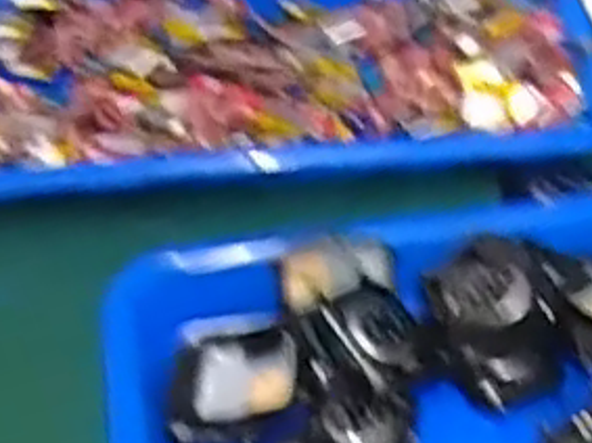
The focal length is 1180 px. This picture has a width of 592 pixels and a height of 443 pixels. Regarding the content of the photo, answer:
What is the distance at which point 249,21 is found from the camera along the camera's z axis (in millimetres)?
550

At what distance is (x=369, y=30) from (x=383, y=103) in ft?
0.167

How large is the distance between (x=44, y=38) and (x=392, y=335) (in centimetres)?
23.9

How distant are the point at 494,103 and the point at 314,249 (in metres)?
0.120

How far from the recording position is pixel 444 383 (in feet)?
1.347

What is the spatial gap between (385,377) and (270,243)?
71mm

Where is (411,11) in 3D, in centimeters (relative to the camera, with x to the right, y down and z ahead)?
(5.4, -9.8, 54.6)

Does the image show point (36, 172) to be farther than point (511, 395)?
Yes

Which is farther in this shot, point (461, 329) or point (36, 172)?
point (36, 172)

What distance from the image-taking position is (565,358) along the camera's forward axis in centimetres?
42.0

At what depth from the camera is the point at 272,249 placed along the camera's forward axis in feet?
1.437

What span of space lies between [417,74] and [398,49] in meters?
0.025

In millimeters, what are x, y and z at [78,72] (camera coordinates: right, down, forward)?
(-99, -68, 534)

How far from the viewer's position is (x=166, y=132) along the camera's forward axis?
1.666 ft

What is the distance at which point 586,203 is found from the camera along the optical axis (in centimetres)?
45.1

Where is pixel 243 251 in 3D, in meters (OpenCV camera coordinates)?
(-0.019, 0.011, 0.436)

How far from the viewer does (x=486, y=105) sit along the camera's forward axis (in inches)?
19.77

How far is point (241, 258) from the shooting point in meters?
0.436

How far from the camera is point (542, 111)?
0.498m

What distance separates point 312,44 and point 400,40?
44 millimetres
